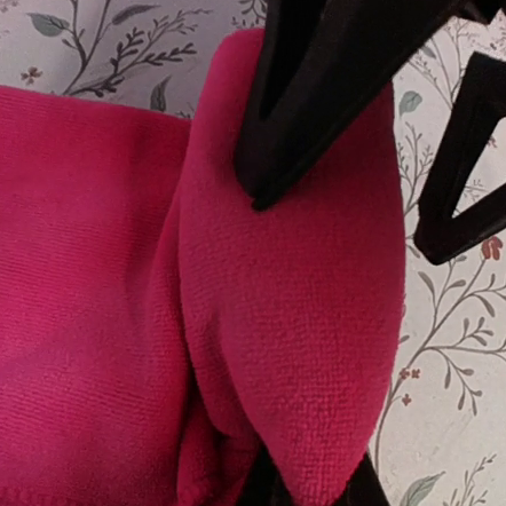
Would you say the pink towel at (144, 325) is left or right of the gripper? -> Left.
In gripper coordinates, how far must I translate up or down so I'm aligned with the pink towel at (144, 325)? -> 0.026 m up.
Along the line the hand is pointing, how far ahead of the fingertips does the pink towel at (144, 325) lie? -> 0.015 m.
